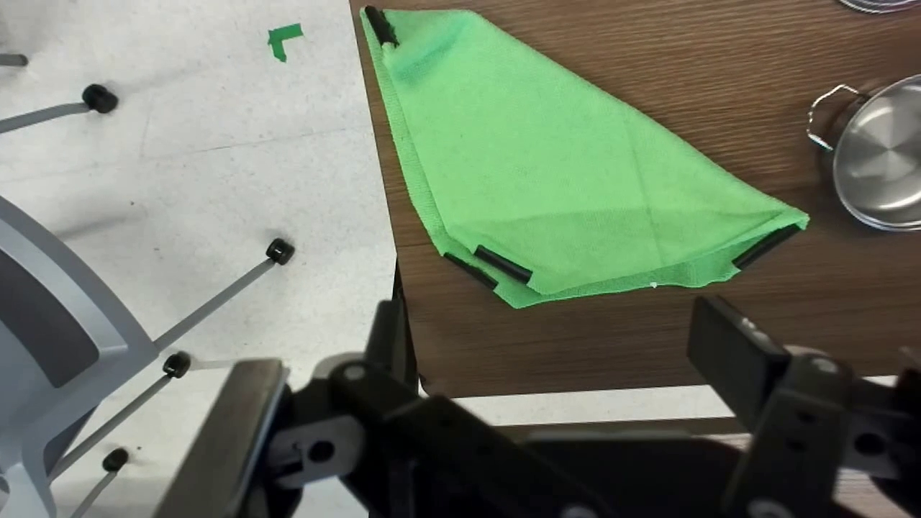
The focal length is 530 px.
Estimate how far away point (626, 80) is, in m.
0.37
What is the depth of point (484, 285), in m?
0.42
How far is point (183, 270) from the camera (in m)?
1.27
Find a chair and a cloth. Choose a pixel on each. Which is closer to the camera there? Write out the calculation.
Chair: pixel (65, 346), depth ~ 79.2 cm
Cloth: pixel (546, 165), depth ~ 38.8 cm
Depths: 38.8 < 79.2
Closer to the camera: cloth
